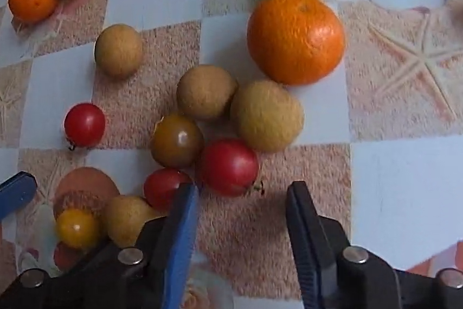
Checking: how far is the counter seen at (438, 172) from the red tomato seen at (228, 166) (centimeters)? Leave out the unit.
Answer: 8.2
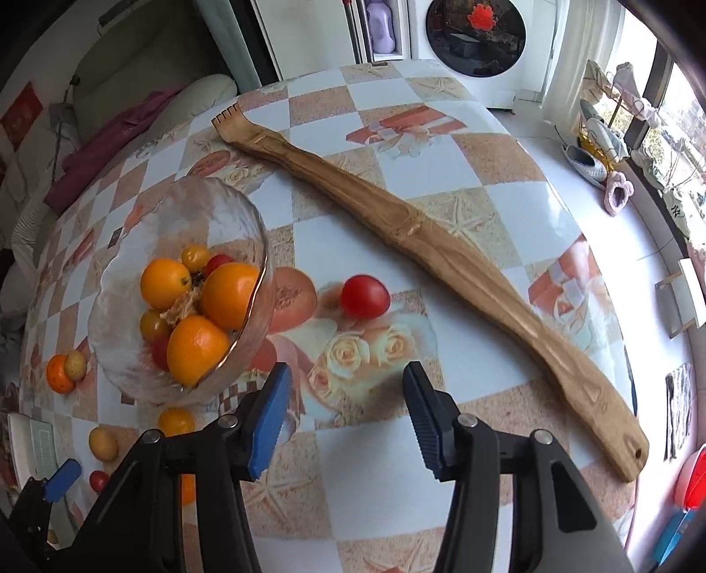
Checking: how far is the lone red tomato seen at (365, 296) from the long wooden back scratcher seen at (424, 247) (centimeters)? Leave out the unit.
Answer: 4.4
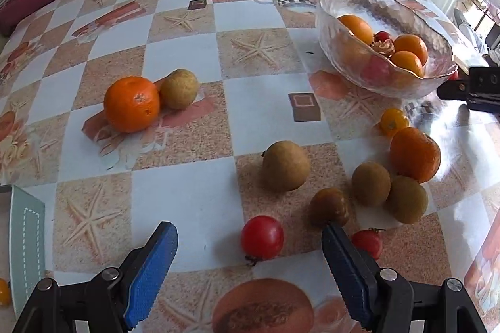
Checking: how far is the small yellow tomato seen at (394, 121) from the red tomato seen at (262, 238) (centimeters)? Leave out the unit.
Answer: 11.7
